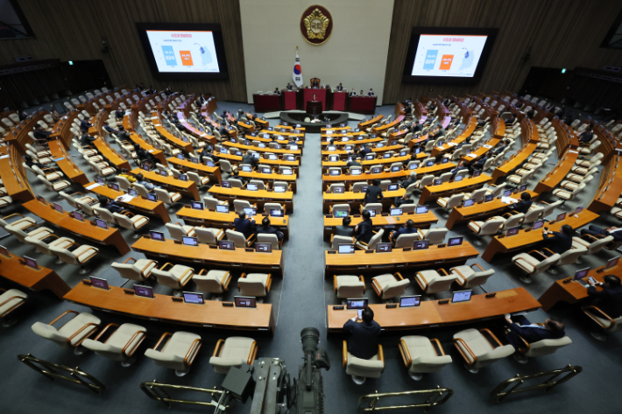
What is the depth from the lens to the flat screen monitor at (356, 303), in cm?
425.8
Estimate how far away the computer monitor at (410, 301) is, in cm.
427.3
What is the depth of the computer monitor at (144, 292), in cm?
441.4
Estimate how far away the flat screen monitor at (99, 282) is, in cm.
452.3
